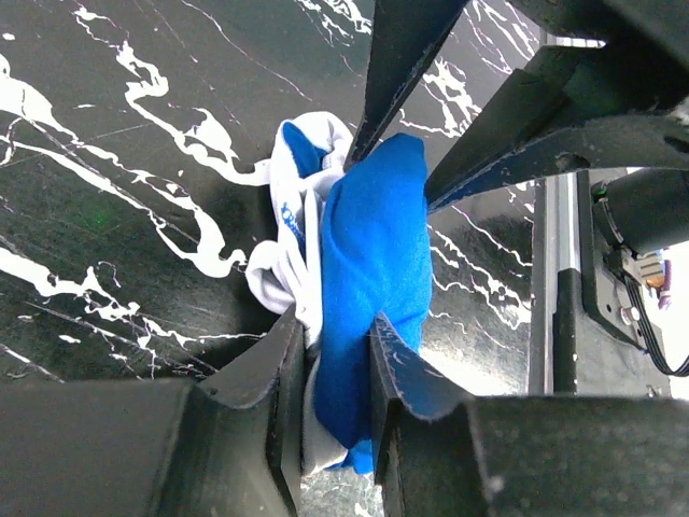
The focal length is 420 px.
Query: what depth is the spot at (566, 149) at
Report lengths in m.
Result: 0.105 metres
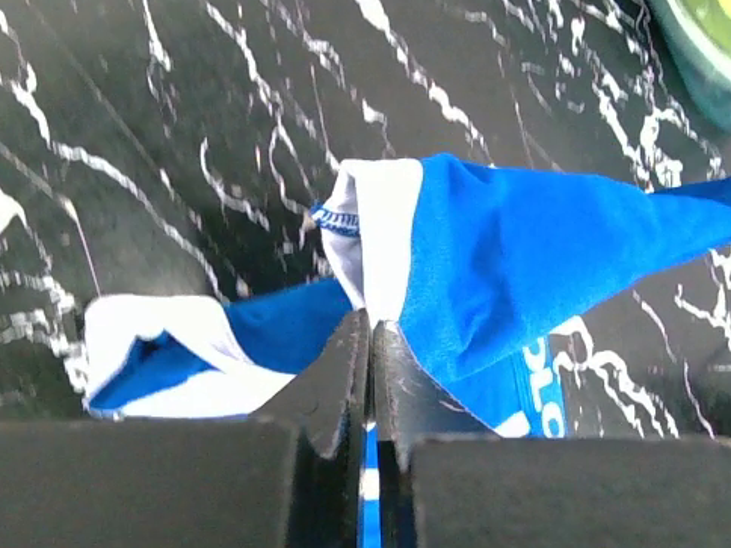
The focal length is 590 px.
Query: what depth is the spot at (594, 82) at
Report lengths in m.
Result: 0.332 metres
